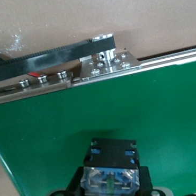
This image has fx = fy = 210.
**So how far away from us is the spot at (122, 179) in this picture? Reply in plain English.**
Maybe 0.126 metres.

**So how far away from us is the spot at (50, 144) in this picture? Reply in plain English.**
Maybe 0.176 metres.

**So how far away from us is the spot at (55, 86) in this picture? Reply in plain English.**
Maybe 0.162 metres.

